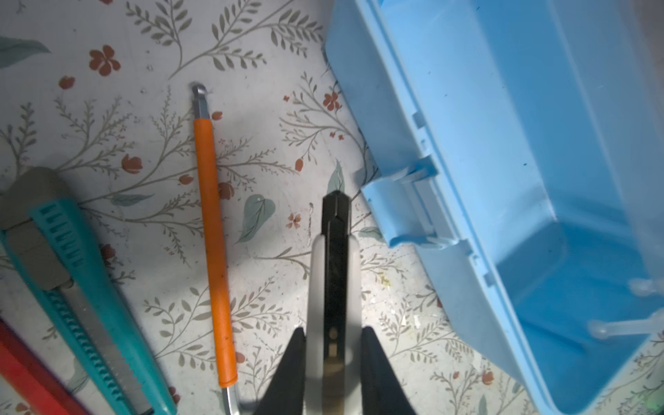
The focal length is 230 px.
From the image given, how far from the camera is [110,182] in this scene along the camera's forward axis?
0.467ft

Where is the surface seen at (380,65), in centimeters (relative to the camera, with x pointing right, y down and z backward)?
(2.2, -6.1, -10.8)

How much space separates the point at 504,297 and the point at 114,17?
0.267 meters

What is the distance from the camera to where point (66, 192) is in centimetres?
13.2

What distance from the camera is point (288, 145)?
166 mm

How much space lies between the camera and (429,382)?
0.618 feet

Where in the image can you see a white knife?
(334,230)

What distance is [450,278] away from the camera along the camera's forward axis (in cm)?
14.9

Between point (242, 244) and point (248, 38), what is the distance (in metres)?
0.133

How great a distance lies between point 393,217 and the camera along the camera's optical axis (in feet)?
0.541

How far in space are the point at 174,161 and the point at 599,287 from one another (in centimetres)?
31.9

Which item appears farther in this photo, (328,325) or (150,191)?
(150,191)

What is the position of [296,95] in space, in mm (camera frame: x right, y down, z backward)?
(-26, -76, -168)

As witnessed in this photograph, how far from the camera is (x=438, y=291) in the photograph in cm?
18.0

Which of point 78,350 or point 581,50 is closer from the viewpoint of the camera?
point 78,350

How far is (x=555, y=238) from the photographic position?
0.704 ft

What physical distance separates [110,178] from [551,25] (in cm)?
30.0

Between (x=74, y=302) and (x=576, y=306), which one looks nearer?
(x=74, y=302)
